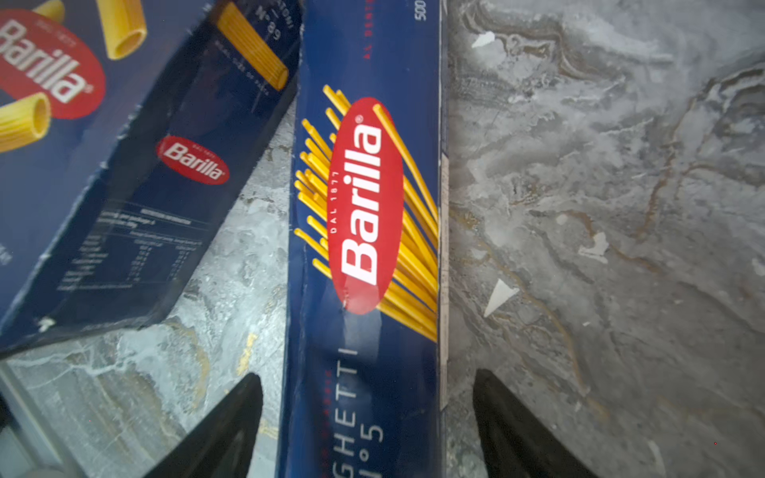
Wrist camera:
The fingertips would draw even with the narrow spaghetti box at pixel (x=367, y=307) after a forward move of 15 millimeters.
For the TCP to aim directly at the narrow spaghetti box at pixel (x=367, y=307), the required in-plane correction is 3 millimeters right and 21 millimeters up.
